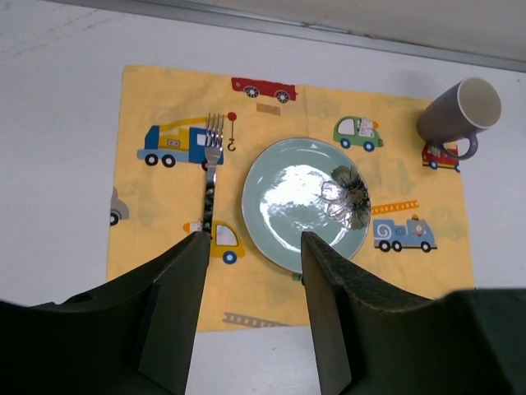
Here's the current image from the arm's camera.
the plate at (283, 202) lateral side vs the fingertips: Right.
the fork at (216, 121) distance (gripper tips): 35.2 cm.
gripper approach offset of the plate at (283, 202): 21.5 cm.
